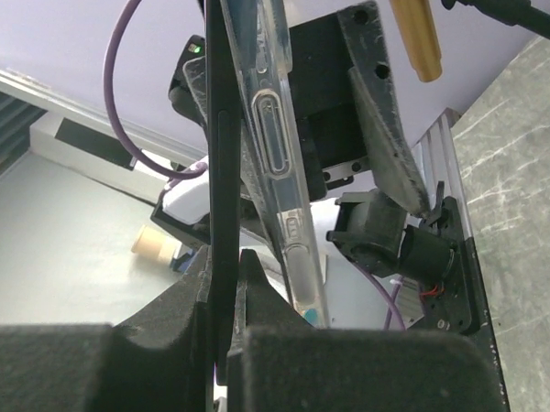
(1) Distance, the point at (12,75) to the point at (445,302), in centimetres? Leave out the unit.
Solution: 89.4
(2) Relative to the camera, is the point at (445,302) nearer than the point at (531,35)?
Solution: Yes.
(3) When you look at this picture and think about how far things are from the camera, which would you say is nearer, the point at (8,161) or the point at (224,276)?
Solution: point at (224,276)
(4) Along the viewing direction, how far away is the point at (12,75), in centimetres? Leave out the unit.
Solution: 78.5
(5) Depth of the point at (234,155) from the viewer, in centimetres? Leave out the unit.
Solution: 10.0
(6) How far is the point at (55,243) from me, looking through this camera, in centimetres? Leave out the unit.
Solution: 298.1
